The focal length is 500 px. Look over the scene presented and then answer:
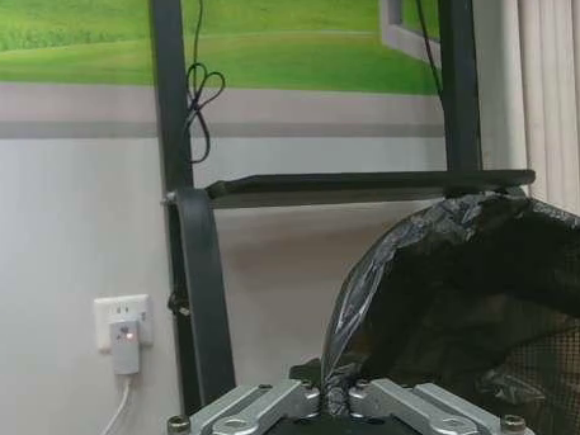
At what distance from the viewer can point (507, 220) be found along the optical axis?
245 millimetres

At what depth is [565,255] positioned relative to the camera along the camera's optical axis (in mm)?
255

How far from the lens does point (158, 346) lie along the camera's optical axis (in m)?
0.822

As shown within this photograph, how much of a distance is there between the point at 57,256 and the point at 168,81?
32.3cm

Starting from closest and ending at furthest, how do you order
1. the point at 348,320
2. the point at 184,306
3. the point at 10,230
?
1. the point at 348,320
2. the point at 184,306
3. the point at 10,230

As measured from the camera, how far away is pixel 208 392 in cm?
55.8

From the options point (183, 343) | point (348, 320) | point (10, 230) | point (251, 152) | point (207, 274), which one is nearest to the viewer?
point (348, 320)

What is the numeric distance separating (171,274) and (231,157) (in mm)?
265

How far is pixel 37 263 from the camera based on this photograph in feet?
2.531

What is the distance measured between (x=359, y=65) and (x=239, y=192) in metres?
0.505

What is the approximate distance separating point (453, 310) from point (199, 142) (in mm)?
672

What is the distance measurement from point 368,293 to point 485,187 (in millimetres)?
603

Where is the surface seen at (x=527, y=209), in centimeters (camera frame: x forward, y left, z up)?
(24.4, -11.7, 0.4)

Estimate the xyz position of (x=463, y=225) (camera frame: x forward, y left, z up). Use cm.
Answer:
(23.1, -8.1, -0.4)

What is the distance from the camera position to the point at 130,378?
2.634 ft

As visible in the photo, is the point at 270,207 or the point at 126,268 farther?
the point at 270,207

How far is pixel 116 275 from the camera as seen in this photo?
0.807 m

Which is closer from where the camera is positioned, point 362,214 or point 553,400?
point 553,400

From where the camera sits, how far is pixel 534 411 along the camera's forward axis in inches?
9.99

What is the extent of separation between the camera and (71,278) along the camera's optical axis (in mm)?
786

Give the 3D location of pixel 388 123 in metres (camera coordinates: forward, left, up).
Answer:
(0.992, -0.194, 0.183)

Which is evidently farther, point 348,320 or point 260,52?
point 260,52

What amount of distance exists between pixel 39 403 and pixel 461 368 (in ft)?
2.377
